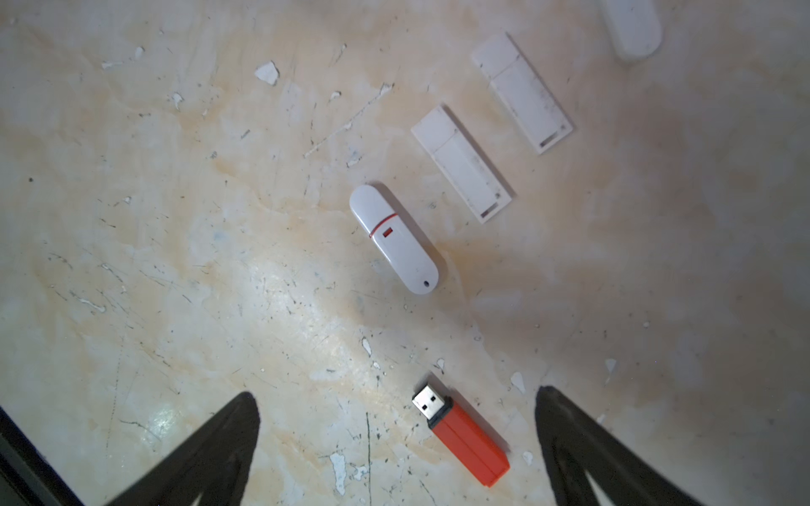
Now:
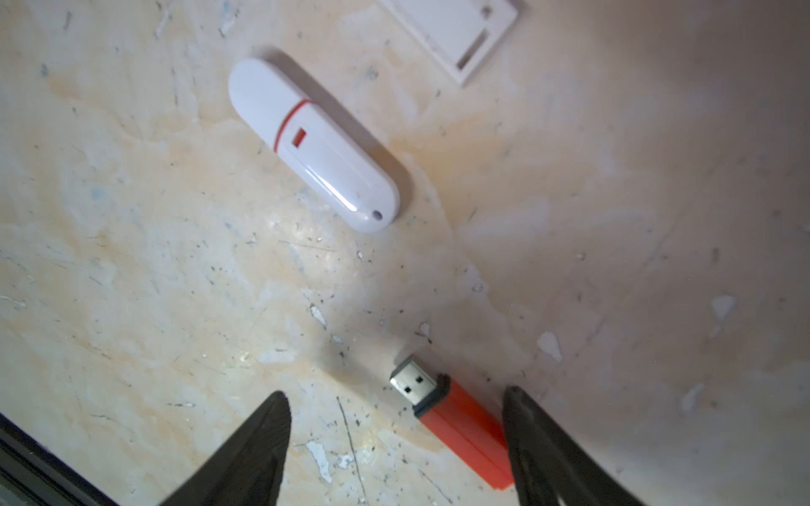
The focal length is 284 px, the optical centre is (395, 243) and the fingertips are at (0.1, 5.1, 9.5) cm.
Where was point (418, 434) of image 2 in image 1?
[424, 448]
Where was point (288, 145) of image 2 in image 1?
[380, 234]
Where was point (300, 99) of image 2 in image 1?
[393, 212]
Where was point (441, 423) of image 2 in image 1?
[446, 432]
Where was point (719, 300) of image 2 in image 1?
[608, 360]
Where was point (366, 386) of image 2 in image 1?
[391, 404]
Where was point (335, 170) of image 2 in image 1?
[405, 254]
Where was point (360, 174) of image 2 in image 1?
[420, 259]
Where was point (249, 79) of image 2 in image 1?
[366, 196]
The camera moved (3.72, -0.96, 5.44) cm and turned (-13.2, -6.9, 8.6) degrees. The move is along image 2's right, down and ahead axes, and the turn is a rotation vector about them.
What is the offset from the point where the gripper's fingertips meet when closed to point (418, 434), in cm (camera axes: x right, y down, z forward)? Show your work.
In image 1: (424, 448)
Lens distortion: small
Corrected for the turn = (424, 448) rotated by (13.2, 6.9, -8.6) degrees = (476, 357)
Parallax in y = 357 - 434 = -77 px
Pixels from centre = 357 - 243 = 114 px
Depth = (focal length × move down - pixels from centre × move ahead) / parallax = (284 × (-0.96) - 114 × 5.44) / (-77) = (-272.64 - 620.16) / (-77) = -892.8 / (-77) = 11.6 cm
Right of the camera ≈ 1.0 cm
Down from the camera ≈ 7.3 cm
Offset = (right, down, depth) - fingertips = (1.0, 7.3, 11.6) - (0.1, 5.1, 9.5) = (0.9, 2.2, 2.1) cm
Between the fingers? no
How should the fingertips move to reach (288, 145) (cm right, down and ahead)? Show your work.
In image 1: (380, 234)
Lens distortion: small
Corrected for the turn = (380, 234) rotated by (13.2, 6.9, -8.6) degrees = (408, 167)
Parallax in x = 408 - 288 = 120 px
Pixels from centre = 408 - 395 = 13 px
Depth = (focal length × move right - pixels from centre × move ahead) / parallax = (284 × 3.72 - 13 × 5.44) / 120 = (1056.48 - 70.72) / 120 = 985.76 / 120 = 8.2 cm
Right of the camera = (x - centre x) × depth / focal length = (288 - 395) × 8.2 / 284 = -3.1 cm
Down from the camera = (y - centre y) × depth / focal length = (145 - 243) × 8.2 / 284 = -2.8 cm
Offset = (right, down, depth) - fingertips = (-3.1, -2.8, 8.2) - (0.1, 5.1, 9.5) = (-3.2, -7.9, -1.3) cm
Between the fingers? no
